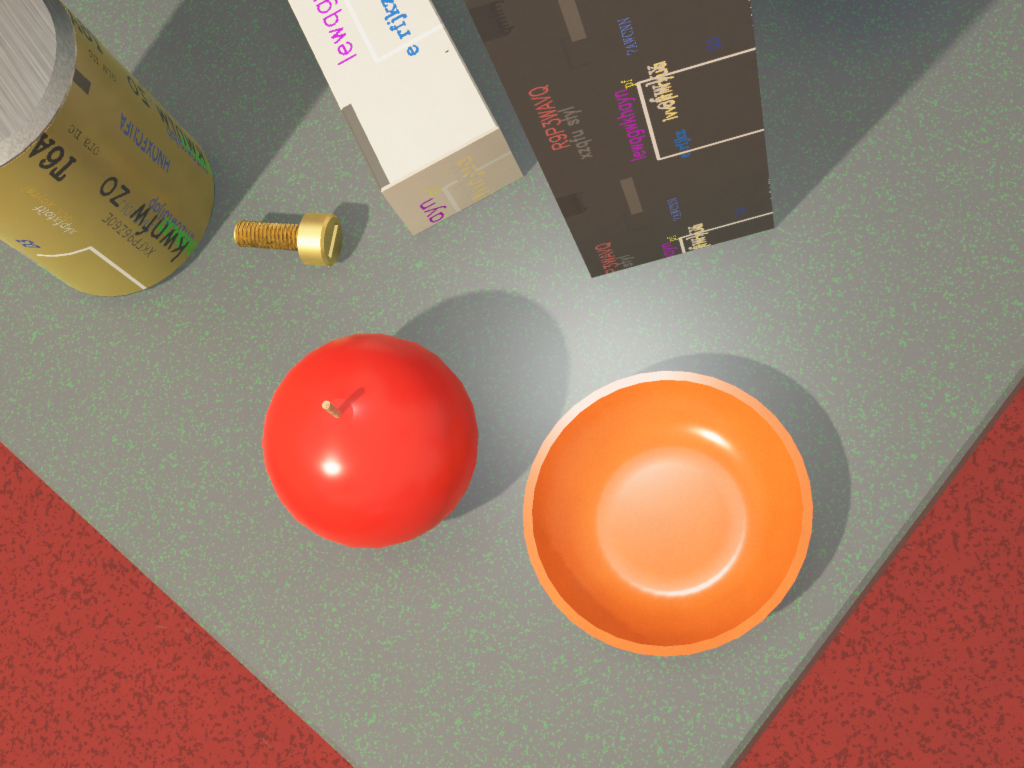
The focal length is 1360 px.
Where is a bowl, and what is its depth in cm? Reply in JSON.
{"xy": [667, 513], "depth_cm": 44.1}
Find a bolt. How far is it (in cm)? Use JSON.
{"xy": [302, 238], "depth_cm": 48.4}
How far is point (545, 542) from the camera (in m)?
0.437
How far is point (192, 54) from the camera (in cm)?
54.1
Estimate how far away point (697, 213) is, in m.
0.441
